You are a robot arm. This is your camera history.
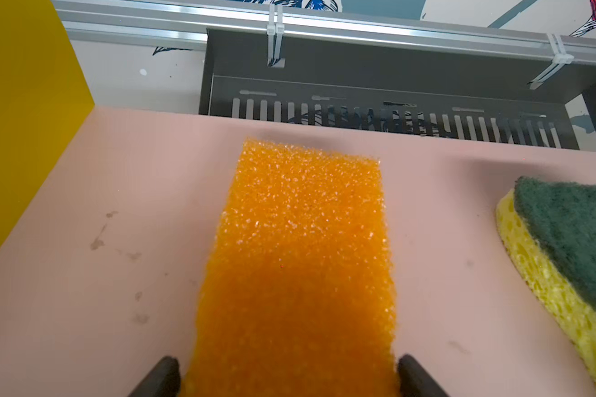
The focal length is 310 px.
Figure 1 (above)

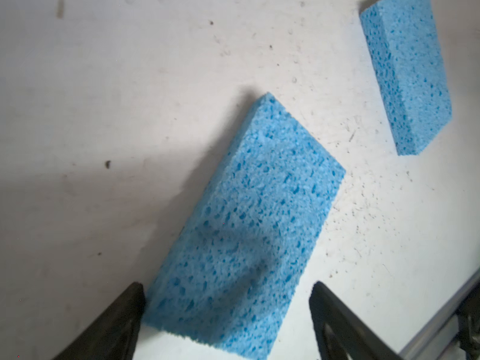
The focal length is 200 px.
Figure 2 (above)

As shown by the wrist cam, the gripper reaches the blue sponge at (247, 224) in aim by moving up.
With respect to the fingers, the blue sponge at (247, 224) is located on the right.
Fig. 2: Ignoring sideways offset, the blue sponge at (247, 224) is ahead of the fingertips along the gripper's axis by 2.1 centimetres.
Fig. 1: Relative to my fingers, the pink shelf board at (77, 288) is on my left.
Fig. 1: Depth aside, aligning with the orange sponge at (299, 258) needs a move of 0.6 centimetres right and 1.8 centimetres up.
